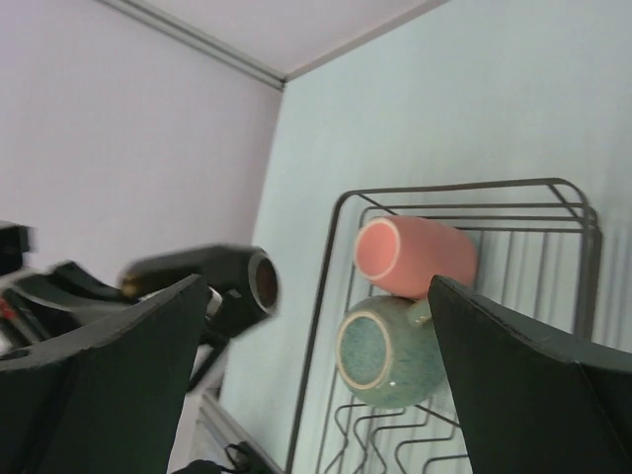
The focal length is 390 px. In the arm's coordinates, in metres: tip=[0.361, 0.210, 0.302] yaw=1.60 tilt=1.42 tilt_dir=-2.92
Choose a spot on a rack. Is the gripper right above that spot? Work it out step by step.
Rack: at (534, 231)
Going straight down, the gripper lands at: (597, 348)
Error right in the image: about -0.021 m
Error up in the image: about 0.109 m
Image right, in the arm's axes = (cos(yaw), sin(yaw)) = (cos(1.60), sin(1.60)) = (-0.029, 1.000)
Image up, in the arm's axes = (-sin(yaw), cos(yaw)) = (-1.000, -0.029)
Move = error right * image right + error up * image up = -0.021 * (-0.029, 1.000) + 0.109 * (-1.000, -0.029) = (-0.108, -0.024) m
New position = tip + move = (0.361, 0.210) + (-0.108, -0.024) = (0.253, 0.186) m
Distance to move = sqrt((-0.108)^2 + (-0.024)^2) = 0.111 m
Lined up (within 0.02 m)? 0.111 >= 0.02, so no
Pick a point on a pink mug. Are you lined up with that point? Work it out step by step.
Pink mug: at (402, 251)
Going straight down, the gripper lands at: (597, 348)
Error right in the image: about -0.081 m
Error up in the image: about 0.079 m
Image right, in the arm's axes = (cos(yaw), sin(yaw)) = (cos(1.60), sin(1.60)) = (-0.029, 1.000)
Image up, in the arm's axes = (-sin(yaw), cos(yaw)) = (-1.000, -0.029)
Move = error right * image right + error up * image up = -0.081 * (-0.029, 1.000) + 0.079 * (-1.000, -0.029) = (-0.077, -0.083) m
New position = tip + move = (0.361, 0.210) + (-0.077, -0.083) = (0.284, 0.127) m
Distance to move = sqrt((-0.077)^2 + (-0.083)^2) = 0.113 m
Lined up (within 0.02 m)? 0.113 >= 0.02, so no
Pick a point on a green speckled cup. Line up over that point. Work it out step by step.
Green speckled cup: at (389, 362)
Going straight down, the gripper lands at: (597, 348)
Error right in the image: about -0.125 m
Error up in the image: about -0.004 m
Image right, in the arm's axes = (cos(yaw), sin(yaw)) = (cos(1.60), sin(1.60)) = (-0.029, 1.000)
Image up, in the arm's axes = (-sin(yaw), cos(yaw)) = (-1.000, -0.029)
Move = error right * image right + error up * image up = -0.125 * (-0.029, 1.000) + (-0.004) * (-1.000, -0.029) = (0.008, -0.125) m
New position = tip + move = (0.361, 0.210) + (0.008, -0.125) = (0.369, 0.085) m
Distance to move = sqrt(0.008^2 + (-0.125)^2) = 0.125 m
Already lined up (within 0.02 m)? 0.125 >= 0.02, so no
